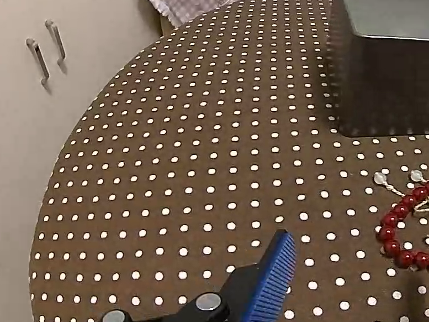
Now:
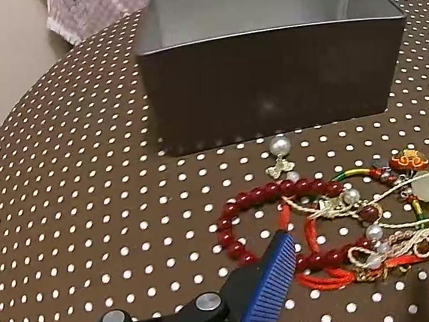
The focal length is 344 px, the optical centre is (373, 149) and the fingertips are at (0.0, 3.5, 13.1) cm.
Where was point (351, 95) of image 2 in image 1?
out of view
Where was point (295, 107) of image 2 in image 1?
out of view
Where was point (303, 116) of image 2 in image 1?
out of view
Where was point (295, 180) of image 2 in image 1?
out of view
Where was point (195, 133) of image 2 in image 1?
[373, 118]
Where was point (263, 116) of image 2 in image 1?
out of view
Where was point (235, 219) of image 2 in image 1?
[421, 201]
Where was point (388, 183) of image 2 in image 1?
out of view
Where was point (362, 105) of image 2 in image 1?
out of view
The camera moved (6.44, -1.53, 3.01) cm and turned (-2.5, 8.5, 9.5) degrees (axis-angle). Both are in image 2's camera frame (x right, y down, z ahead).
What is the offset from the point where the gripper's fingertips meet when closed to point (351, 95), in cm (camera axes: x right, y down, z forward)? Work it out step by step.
Same point in image 1: out of view, so can't triangulate
Depth by eye ≈ 19.6 cm
Right of the camera = (x − centre x) × depth ÷ focal length = (351 − 373) × 19.6 ÷ 344 = -1.3 cm
Down from the camera = (y − centre y) × depth ÷ focal length = (95 − 149) × 19.6 ÷ 344 = -3.1 cm
Offset = (right, down, depth) − fingertips = (-1.3, -3.1, 19.6) − (0.0, 3.5, 13.1) = (-1.3, -6.6, 6.5) cm
Between the fingers? no
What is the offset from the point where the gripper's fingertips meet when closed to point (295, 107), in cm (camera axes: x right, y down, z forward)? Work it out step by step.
Same point in image 1: out of view, so can't triangulate
Depth by eye ≈ 18.4 cm
Right of the camera = (x − centre x) × depth ÷ focal length = (295 − 373) × 18.4 ÷ 344 = -4.2 cm
Down from the camera = (y − centre y) × depth ÷ focal length = (107 − 149) × 18.4 ÷ 344 = -2.2 cm
Offset = (right, down, depth) − fingertips = (-4.2, -2.2, 18.4) − (0.0, 3.5, 13.1) = (-4.2, -5.7, 5.3) cm
Between the fingers? no
